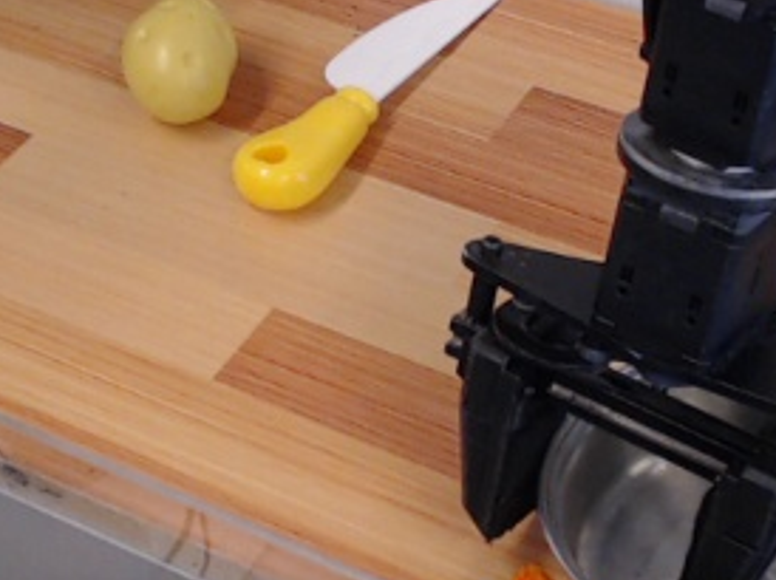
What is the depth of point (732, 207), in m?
0.336
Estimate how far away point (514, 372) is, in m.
0.381
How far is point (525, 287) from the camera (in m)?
0.379
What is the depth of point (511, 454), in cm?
39.5
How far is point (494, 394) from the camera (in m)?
0.386
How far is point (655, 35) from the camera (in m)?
0.340
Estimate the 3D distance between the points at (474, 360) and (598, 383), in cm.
2.8
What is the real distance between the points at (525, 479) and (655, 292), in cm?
7.3
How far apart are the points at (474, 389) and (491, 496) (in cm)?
2.8
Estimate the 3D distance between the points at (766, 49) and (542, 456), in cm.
13.0
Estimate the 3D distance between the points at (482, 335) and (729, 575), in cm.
7.6
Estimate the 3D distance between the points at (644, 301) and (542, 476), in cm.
7.6
